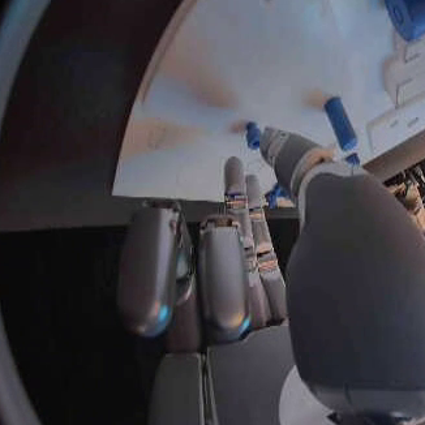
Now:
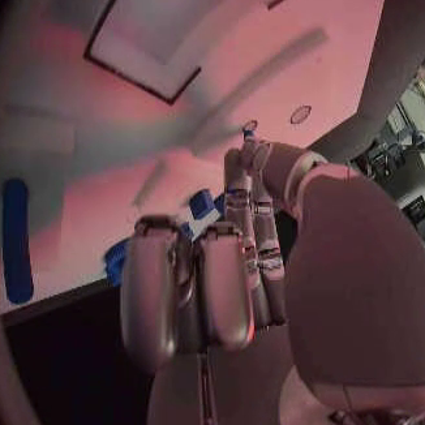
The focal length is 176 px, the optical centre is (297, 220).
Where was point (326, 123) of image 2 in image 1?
[418, 128]
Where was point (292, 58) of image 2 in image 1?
[421, 98]
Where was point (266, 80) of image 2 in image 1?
[410, 105]
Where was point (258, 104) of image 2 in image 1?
[403, 114]
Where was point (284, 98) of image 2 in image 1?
[411, 113]
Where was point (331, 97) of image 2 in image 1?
out of view
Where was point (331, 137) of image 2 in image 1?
[416, 138]
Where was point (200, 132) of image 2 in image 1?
[378, 120]
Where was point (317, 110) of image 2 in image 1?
[418, 120]
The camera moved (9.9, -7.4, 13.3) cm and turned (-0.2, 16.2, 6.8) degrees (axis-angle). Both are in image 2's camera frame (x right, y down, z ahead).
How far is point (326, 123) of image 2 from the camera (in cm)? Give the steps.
Same point in image 1: (418, 128)
Lens distortion: too large to triangulate
Estimated depth ≈ 20.8 cm
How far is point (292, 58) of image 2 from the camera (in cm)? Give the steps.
Same point in image 1: (421, 98)
Lens distortion: too large to triangulate
Estimated depth ≈ 8.8 cm
